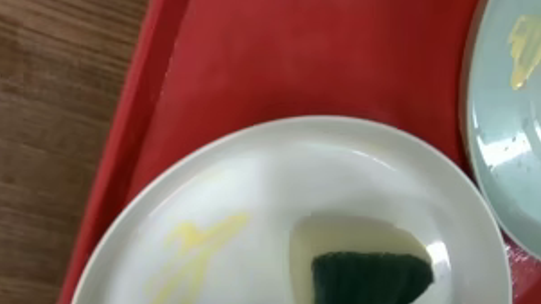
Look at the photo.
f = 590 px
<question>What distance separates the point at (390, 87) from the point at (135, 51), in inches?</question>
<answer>About 4 inches.</answer>
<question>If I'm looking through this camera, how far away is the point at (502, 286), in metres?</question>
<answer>About 0.25 metres.</answer>
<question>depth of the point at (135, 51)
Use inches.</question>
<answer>About 8 inches.</answer>
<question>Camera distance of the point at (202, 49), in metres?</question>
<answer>About 0.22 metres.</answer>
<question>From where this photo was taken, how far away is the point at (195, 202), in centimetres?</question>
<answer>About 22 centimetres.</answer>
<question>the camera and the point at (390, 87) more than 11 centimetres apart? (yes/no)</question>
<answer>Yes.</answer>
